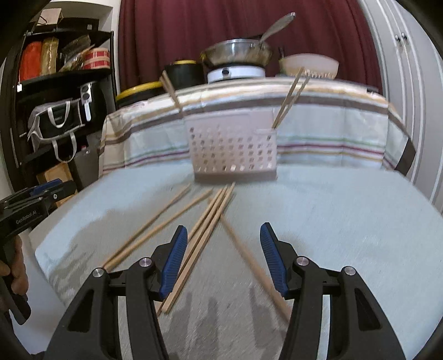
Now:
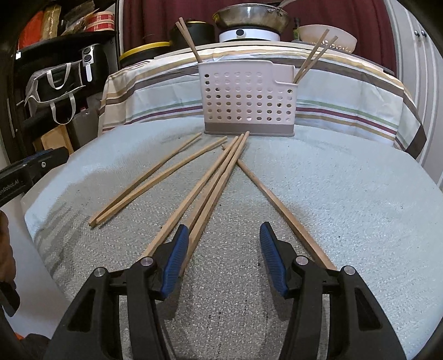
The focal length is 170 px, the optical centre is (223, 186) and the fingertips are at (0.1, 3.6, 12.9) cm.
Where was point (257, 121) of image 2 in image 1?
[240, 169]
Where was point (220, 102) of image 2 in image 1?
[206, 154]
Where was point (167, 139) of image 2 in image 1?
[162, 189]
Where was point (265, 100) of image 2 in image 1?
[247, 149]
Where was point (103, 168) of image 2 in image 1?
[106, 215]
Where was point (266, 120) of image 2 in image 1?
[249, 168]
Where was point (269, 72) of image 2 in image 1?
[248, 122]
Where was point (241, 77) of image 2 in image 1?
[223, 129]
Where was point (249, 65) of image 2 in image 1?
[229, 117]
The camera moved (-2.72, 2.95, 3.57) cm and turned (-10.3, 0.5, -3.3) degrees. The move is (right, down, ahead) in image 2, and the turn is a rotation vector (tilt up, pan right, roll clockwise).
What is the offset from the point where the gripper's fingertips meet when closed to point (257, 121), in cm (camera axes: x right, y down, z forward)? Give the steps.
Same point in image 1: (240, 169)
Lens distortion: too large to triangulate
Depth ≈ 29.9 cm
Right of the camera ≈ 6.4 cm
Down from the camera ≈ -12.4 cm
Offset = (right, down, depth) - fingertips = (6.4, -12.4, 29.9) - (0.1, 3.6, 12.9) = (6.3, -16.0, 17.0) cm
Between the fingers? no
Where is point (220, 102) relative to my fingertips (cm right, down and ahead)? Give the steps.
Same point in image 1: (206, 154)
Lens distortion: too large to triangulate
Depth ≈ 29.1 cm
Right of the camera ≈ -0.5 cm
Down from the camera ≈ -15.8 cm
Offset = (right, down, depth) - fingertips = (-0.5, -15.8, 29.1) - (0.1, 3.6, 12.9) = (-0.6, -19.4, 16.2) cm
Between the fingers? no
